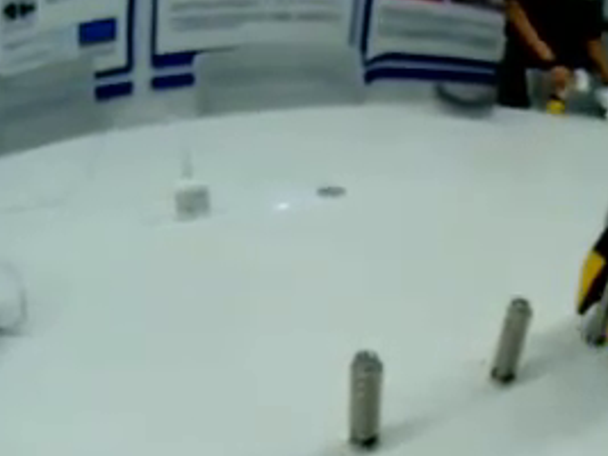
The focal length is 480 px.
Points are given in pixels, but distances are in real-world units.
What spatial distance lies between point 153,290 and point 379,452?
9.22 inches

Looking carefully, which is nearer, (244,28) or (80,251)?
(80,251)

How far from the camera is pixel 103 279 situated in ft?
1.32

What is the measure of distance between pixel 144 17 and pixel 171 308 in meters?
1.90

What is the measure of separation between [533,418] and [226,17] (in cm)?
211.7

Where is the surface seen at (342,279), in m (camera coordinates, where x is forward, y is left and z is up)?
(0.393, -0.032, -0.042)

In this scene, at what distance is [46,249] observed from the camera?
465mm

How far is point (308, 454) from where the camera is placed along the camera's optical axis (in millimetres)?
229

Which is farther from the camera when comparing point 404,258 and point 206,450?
point 404,258

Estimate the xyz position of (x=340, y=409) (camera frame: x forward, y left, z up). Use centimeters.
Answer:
(25.8, -1.8, -10.1)

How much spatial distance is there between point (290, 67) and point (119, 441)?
101.1 centimetres

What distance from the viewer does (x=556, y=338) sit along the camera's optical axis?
1.006 ft

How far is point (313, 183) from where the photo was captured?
0.61 metres

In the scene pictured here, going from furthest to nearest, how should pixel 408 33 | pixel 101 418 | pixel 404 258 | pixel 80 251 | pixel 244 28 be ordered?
pixel 408 33 > pixel 244 28 > pixel 80 251 > pixel 404 258 > pixel 101 418

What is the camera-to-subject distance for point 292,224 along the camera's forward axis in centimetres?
49.6

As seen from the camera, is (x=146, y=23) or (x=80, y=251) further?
(x=146, y=23)

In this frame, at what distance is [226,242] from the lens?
1.512 ft

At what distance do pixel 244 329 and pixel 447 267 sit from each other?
18.7cm

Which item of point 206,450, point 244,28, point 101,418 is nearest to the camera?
point 206,450

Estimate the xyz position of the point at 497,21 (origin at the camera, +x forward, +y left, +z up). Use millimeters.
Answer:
(2450, -1013, 1226)

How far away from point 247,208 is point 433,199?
0.722 ft

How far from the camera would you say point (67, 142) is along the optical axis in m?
0.94

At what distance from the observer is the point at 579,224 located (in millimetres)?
508
